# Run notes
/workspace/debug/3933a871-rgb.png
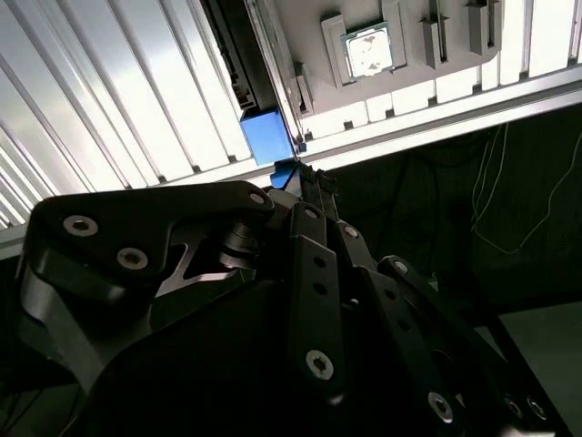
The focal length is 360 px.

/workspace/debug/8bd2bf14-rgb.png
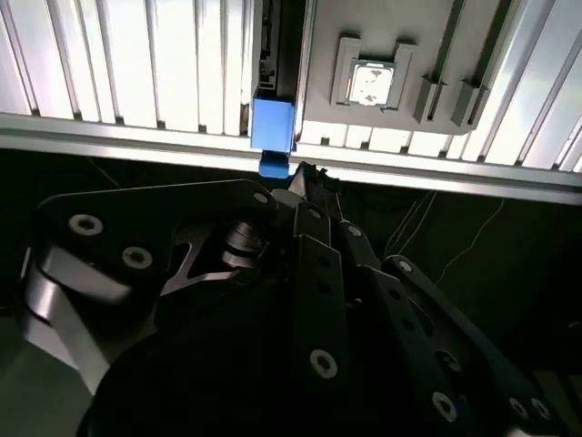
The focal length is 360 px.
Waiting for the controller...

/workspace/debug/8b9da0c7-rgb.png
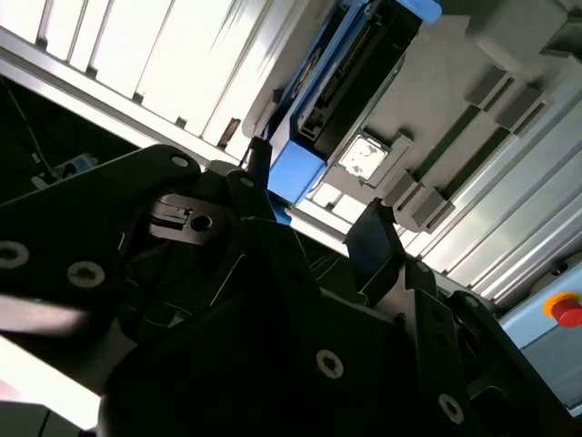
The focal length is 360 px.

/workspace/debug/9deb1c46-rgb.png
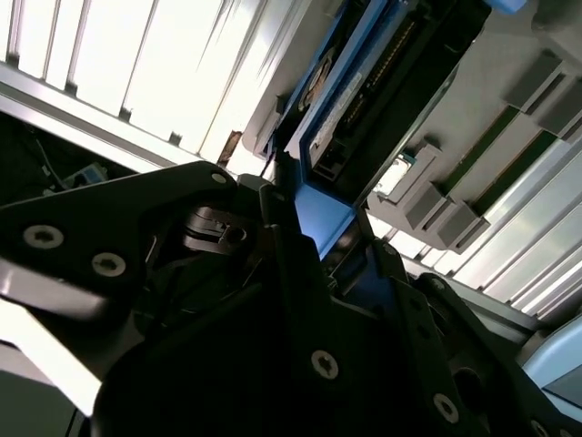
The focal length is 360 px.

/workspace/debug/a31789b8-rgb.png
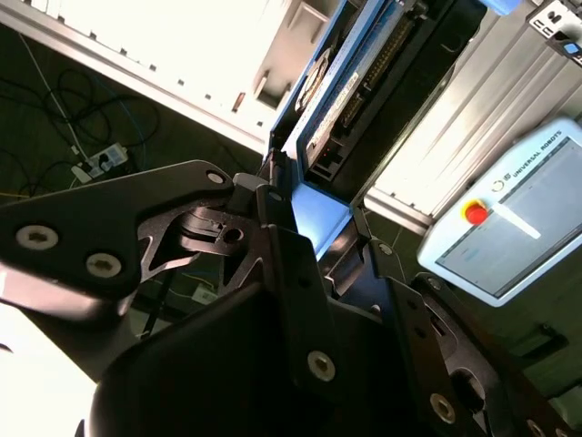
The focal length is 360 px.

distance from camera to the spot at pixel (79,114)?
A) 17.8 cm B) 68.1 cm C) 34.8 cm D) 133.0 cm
D)
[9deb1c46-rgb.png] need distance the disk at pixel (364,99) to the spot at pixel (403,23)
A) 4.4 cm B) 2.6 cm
B)
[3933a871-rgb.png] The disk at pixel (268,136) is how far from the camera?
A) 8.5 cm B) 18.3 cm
B)
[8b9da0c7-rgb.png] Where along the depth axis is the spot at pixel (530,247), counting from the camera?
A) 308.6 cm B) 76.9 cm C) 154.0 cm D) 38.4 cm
D)
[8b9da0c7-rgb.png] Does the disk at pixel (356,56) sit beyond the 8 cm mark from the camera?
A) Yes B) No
A)
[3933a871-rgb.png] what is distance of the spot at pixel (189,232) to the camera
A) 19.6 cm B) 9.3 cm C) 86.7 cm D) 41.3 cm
B)
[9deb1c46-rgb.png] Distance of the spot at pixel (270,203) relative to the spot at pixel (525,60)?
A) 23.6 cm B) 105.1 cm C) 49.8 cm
A)
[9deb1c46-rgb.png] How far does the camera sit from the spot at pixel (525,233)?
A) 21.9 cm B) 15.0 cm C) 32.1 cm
C)
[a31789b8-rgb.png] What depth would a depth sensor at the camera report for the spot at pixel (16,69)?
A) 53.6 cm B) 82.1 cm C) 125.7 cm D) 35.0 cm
C)
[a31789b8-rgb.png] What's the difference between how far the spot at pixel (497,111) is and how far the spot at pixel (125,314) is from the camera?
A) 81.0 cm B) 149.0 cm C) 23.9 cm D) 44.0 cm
D)
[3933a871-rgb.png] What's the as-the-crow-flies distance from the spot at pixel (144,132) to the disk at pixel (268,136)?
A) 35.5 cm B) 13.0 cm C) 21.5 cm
C)
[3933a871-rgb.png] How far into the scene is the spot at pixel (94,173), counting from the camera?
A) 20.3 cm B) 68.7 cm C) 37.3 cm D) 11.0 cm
C)
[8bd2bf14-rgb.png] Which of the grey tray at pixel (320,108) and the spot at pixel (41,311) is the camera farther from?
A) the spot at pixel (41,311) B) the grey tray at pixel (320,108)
B)
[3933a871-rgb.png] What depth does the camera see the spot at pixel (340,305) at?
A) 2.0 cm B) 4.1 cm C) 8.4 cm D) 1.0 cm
C)
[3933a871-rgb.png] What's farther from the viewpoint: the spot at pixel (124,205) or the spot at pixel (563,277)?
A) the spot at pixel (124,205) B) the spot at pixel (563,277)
B)
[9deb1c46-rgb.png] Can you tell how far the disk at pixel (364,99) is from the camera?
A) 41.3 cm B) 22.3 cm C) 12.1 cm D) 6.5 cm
C)
